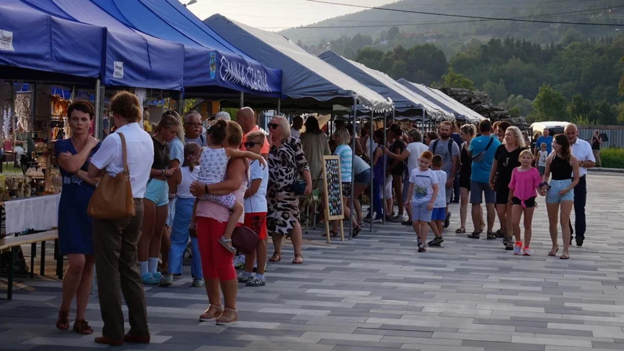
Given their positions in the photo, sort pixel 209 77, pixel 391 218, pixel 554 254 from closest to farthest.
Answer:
pixel 209 77 < pixel 554 254 < pixel 391 218

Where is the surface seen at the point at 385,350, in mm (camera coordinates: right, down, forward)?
(520, 1242, 6066)

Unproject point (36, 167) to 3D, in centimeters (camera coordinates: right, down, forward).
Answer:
(-278, -8, 859)

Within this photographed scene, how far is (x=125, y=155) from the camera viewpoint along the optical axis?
19.0ft

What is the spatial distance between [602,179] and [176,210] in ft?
106

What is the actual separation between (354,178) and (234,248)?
7.36m

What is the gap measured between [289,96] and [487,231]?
394cm

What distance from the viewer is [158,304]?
752 centimetres

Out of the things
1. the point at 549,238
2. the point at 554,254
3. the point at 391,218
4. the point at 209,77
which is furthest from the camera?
the point at 391,218

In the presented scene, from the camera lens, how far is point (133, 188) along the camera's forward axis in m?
5.96

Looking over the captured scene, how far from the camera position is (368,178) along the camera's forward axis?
1440 cm

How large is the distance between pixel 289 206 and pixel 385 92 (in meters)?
9.35

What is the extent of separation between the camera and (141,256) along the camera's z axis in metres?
8.44

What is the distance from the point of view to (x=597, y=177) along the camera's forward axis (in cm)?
3881

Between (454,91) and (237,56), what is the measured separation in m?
39.4

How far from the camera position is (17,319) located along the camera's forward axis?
676 centimetres

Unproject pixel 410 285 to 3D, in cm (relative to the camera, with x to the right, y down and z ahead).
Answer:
(104, 117, 907)

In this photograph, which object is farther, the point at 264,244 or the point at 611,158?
the point at 611,158

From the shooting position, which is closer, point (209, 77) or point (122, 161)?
point (122, 161)

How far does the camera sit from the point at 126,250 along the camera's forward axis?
19.6 ft

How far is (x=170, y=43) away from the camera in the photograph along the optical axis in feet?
29.8

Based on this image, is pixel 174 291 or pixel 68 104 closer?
pixel 174 291

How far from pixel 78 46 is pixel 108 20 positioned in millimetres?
1290
